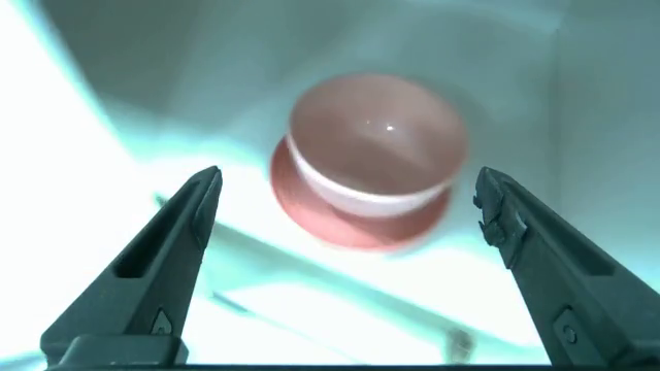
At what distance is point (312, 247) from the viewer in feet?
0.889

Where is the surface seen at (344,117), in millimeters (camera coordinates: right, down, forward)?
(14, -63, 304)

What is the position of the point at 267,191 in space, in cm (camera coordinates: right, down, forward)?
(-5.4, 0.3, 29.9)

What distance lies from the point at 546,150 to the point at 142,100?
1.405ft

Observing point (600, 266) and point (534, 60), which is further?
point (534, 60)

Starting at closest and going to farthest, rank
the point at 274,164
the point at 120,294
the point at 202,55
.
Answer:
the point at 120,294, the point at 274,164, the point at 202,55

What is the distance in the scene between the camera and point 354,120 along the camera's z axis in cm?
30.8

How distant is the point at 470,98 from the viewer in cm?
38.5

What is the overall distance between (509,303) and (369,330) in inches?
11.29

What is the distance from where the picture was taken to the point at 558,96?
15.83 inches

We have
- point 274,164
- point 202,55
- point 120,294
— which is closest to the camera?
point 120,294

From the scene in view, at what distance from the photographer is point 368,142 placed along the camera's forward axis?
0.313 meters

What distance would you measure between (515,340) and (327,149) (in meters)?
0.203

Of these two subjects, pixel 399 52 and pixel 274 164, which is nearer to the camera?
pixel 274 164

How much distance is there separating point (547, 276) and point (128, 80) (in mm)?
434

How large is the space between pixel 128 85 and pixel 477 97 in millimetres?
397

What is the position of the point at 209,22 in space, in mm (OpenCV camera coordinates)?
(-160, -223, 450)

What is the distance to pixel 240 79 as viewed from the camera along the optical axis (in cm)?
38.5

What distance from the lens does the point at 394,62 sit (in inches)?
16.47

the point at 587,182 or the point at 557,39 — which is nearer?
the point at 587,182

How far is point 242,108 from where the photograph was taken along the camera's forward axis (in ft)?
1.174

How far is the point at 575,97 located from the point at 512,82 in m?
0.071

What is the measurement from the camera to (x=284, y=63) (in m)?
0.406
